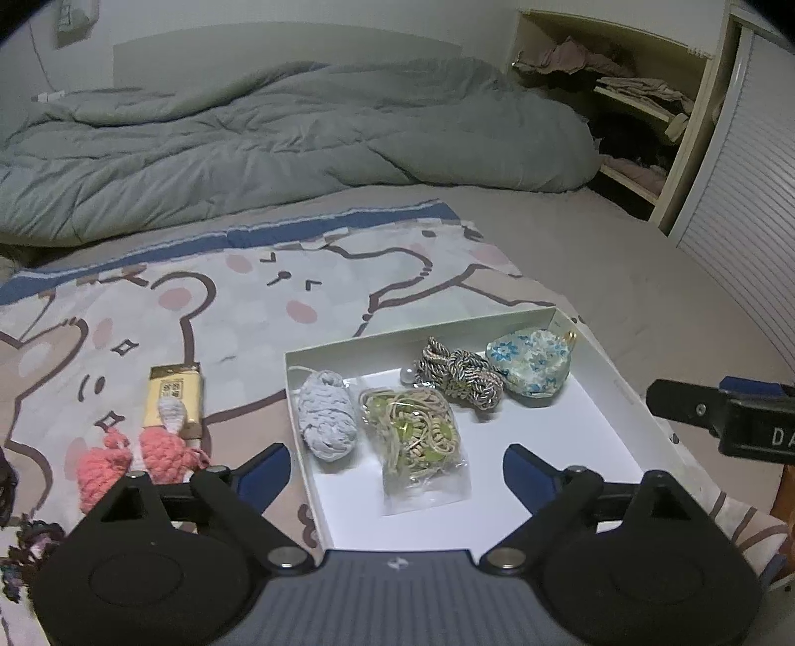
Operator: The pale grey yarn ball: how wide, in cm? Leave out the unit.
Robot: 4.8
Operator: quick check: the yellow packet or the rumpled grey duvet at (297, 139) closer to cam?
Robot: yellow packet
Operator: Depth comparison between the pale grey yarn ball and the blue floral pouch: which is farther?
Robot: blue floral pouch
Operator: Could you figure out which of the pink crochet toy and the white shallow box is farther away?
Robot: white shallow box
